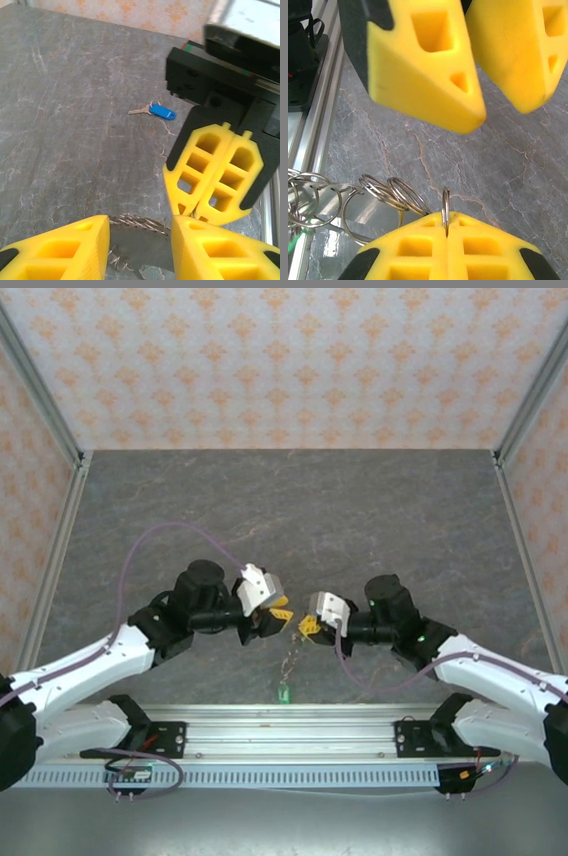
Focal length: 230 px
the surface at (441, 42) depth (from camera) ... 7 centimeters
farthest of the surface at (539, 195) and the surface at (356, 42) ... the surface at (539, 195)
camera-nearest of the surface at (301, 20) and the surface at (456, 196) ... the surface at (456, 196)
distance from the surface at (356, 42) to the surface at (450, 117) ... 4 centimeters
